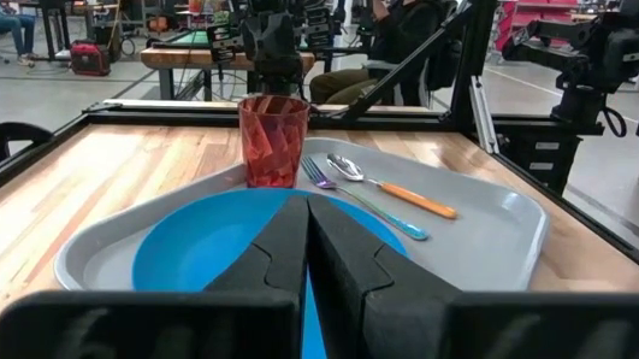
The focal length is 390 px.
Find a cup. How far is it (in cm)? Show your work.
Pixel: (259, 122)
Endpoints: (242, 141), (302, 141)
Size in pixels = 302 - 242 = 60 px
True size: about 7.6 cm
Distance = focal length * true size / size in pixels = 390 * 7.6 / 60 = 49.4 cm
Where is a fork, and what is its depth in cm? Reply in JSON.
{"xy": [317, 177], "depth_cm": 55.1}
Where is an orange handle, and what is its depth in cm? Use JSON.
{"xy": [400, 192], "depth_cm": 50.6}
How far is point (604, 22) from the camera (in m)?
0.690
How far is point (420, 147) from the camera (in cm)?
69.9
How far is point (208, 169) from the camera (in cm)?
59.2
